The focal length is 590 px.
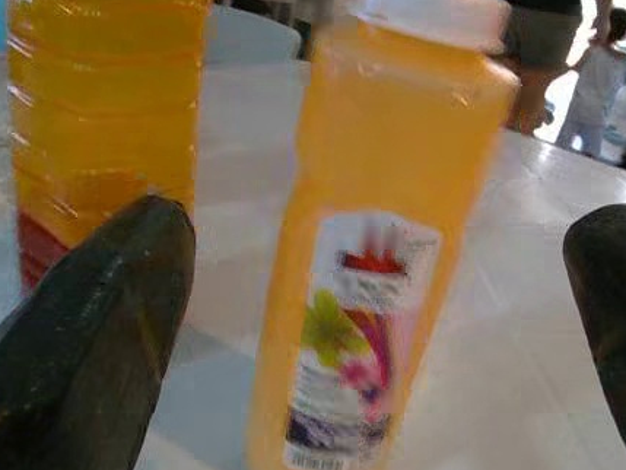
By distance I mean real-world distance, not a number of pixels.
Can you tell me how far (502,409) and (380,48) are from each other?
180 millimetres

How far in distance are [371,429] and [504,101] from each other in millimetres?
101

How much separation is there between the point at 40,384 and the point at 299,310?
0.110 meters

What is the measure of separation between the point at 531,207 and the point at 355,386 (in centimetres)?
35.4

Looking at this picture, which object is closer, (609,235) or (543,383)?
(609,235)

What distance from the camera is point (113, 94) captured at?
18.2 cm

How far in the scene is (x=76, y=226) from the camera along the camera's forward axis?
200mm

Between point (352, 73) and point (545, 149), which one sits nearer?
point (352, 73)

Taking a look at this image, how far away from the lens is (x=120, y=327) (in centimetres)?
7.0

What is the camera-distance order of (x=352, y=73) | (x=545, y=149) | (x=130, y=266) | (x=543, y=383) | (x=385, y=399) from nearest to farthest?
(x=130, y=266)
(x=352, y=73)
(x=385, y=399)
(x=543, y=383)
(x=545, y=149)

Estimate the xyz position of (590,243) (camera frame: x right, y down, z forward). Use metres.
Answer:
(0.043, 0.001, 0.091)

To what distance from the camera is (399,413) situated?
188mm

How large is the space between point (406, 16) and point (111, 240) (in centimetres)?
9.3

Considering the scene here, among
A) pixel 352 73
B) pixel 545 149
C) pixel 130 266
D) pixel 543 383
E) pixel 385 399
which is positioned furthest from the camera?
pixel 545 149

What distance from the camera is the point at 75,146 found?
0.618 feet

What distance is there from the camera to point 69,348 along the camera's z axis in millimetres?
62

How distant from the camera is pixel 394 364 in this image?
0.171 m

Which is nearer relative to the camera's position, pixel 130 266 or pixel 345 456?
pixel 130 266

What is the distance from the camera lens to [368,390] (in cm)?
17.1

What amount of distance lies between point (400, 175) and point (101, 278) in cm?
8.8

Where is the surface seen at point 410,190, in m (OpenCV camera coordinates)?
(0.024, -0.011, 0.144)

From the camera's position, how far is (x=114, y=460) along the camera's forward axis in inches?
2.80

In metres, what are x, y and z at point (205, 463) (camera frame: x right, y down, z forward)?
(-0.037, 0.077, 0.208)
